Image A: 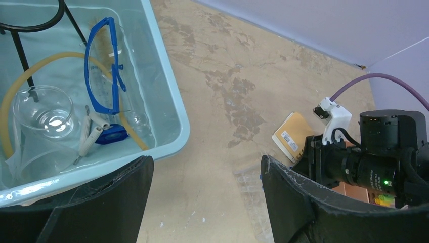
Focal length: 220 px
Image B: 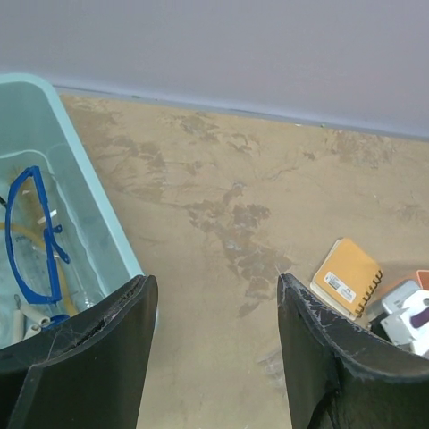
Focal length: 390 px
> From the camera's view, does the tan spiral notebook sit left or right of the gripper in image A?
right
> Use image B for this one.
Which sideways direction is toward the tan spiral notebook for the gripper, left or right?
right
